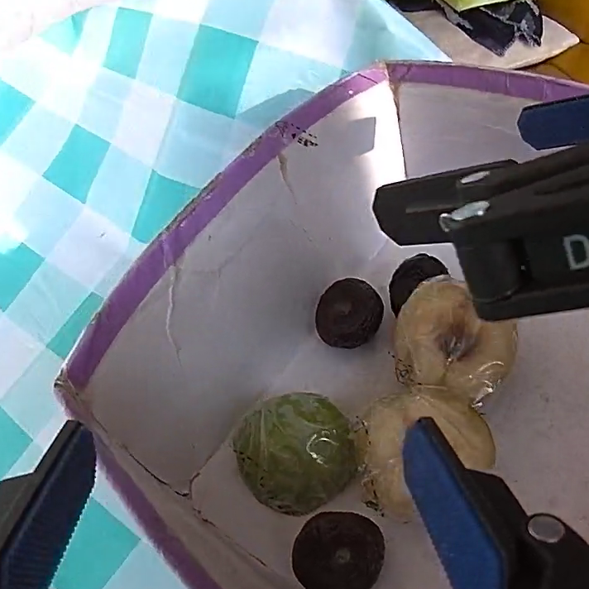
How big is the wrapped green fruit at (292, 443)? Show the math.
True size ≈ 5.7 cm
Edges: (258, 403), (336, 496)
Apparent size = sqrt((336 - 258)^2 + (496 - 403)^2) = 121 px
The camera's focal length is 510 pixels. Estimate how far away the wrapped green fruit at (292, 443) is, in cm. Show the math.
Depth = focal length * true size / apparent size = 510 * 5.7 / 121 = 24.0 cm
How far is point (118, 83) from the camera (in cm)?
38.9
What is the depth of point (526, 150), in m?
0.244
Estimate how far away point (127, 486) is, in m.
0.142
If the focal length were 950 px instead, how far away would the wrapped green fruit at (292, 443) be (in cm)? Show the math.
Depth = focal length * true size / apparent size = 950 * 5.7 / 121 = 44.8 cm
